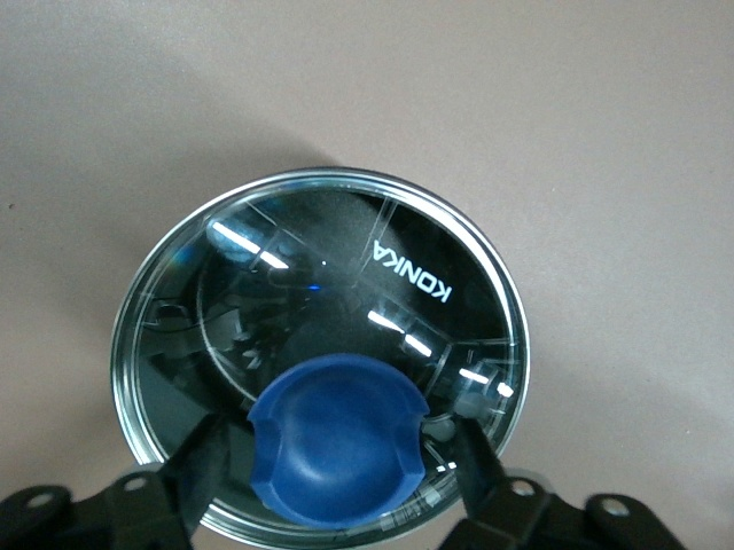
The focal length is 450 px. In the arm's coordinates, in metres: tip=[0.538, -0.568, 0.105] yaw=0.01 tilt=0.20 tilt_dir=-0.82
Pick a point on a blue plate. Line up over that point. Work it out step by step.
Blue plate: at (337, 421)
Going straight down, the gripper lands at: (342, 447)
Gap right in the picture ≈ -0.002 m
Gap up in the picture ≈ 0.022 m
Picture right, in the arm's axes = (cos(yaw), sin(yaw)) = (cos(0.01), sin(0.01)) = (1.000, 0.010)
Picture up, in the arm's axes = (-sin(yaw), cos(yaw)) = (-0.010, 1.000)
Move = gap right × picture right + gap up × picture up = -0.002 × (1.000, 0.010) + 0.022 × (-0.010, 1.000) = (-0.002, 0.022) m
Target = tip + move = (0.538, -0.568) + (-0.002, 0.022) = (0.536, -0.546) m
Length of the move = √((-0.002)² + 0.022²) = 0.022 m
Lined up already (within 0.02 m)? 0.022 ≥ 0.02, so no
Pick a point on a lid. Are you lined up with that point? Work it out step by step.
Lid: at (302, 266)
Going straight down, the gripper lands at: (342, 447)
Gap right in the picture ≈ -0.012 m
Gap up in the picture ≈ 0.054 m
Picture right, in the arm's axes = (cos(yaw), sin(yaw)) = (cos(0.01), sin(0.01)) = (1.000, 0.010)
Picture up, in the arm's axes = (-sin(yaw), cos(yaw)) = (-0.010, 1.000)
Move = gap right × picture right + gap up × picture up = -0.012 × (1.000, 0.010) + 0.054 × (-0.010, 1.000) = (-0.013, 0.054) m
Target = tip + move = (0.538, -0.568) + (-0.013, 0.054) = (0.525, -0.514) m
Length of the move = √((-0.013)² + 0.054²) = 0.056 m
Lined up (within 0.02 m)? 0.056 ≥ 0.02, so no
